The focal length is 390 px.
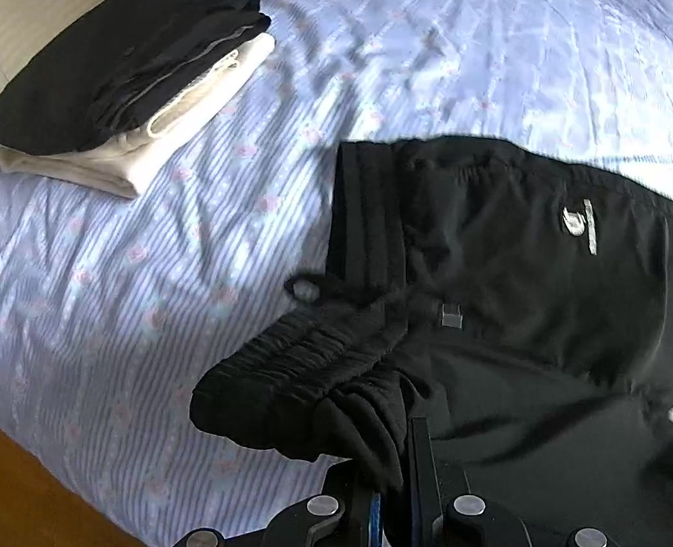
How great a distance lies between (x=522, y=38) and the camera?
18.03 inches

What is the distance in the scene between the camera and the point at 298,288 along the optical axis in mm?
308

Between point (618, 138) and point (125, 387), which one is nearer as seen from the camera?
point (125, 387)

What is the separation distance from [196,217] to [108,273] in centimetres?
9.7

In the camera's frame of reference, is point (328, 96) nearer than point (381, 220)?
No

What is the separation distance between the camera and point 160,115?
0.317 m

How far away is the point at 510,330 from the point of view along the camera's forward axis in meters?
0.289

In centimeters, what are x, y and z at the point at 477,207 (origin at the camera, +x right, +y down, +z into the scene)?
(12.2, -6.1, 33.0)

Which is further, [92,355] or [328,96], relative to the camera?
[328,96]

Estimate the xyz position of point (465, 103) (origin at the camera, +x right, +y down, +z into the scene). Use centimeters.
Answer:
(13.3, -19.2, 38.7)

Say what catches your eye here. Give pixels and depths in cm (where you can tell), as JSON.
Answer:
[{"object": "blue bedsheet", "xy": [144, 280], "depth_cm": 31.5}, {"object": "gathered elastic waistband", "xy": [304, 371]}]

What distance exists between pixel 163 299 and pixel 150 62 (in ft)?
0.738

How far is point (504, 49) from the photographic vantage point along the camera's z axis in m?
0.440

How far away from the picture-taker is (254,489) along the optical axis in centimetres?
25.9

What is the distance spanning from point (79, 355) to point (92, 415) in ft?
0.175

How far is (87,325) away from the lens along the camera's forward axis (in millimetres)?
301

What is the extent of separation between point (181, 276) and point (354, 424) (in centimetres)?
25.5

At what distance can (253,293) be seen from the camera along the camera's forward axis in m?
0.315
